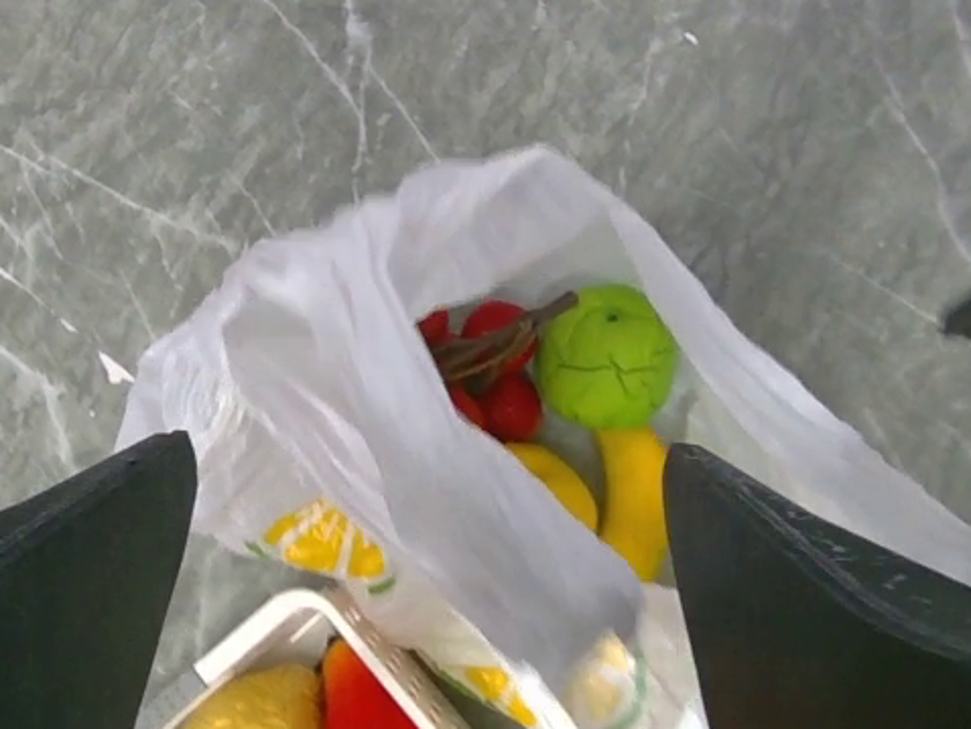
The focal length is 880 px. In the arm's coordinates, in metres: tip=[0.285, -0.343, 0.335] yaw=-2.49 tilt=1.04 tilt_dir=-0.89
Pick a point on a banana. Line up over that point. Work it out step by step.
Banana: pixel (634, 496)
Where the gripper would land: (480, 478)
Gap right in the picture ≈ 0.077 m
Gap up in the picture ≈ -0.008 m
Picture right, in the arm's axes = (cos(yaw), sin(yaw)) = (cos(-2.49), sin(-2.49)) = (-0.795, -0.606)
Picture up, in the arm's axes = (-sin(yaw), cos(yaw)) = (0.606, -0.795)
Move = gap right × picture right + gap up × picture up = 0.077 × (-0.795, -0.606) + (-0.008) × (0.606, -0.795) = (-0.066, -0.040) m
Target = tip + move = (0.285, -0.343) + (-0.066, -0.040) = (0.219, -0.383) m
Distance to move = √((-0.066)² + (-0.040)²) = 0.077 m
Lined up before moving (within 0.02 m)? 0.077 ≥ 0.02, so no
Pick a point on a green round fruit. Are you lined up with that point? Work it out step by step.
Green round fruit: pixel (606, 356)
Where the gripper would land: (480, 478)
Gap right in the picture ≈ 0.058 m
Gap up in the picture ≈ 0.055 m
Picture right, in the arm's axes = (cos(yaw), sin(yaw)) = (cos(-2.49), sin(-2.49)) = (-0.795, -0.606)
Picture up, in the arm's axes = (-sin(yaw), cos(yaw)) = (0.606, -0.795)
Move = gap right × picture right + gap up × picture up = 0.058 × (-0.795, -0.606) + 0.055 × (0.606, -0.795) = (-0.013, -0.079) m
Target = tip + move = (0.285, -0.343) + (-0.013, -0.079) = (0.272, -0.422) m
Distance to move = √((-0.013)² + (-0.079)²) = 0.080 m
Lined up (within 0.02 m)? 0.080 ≥ 0.02, so no
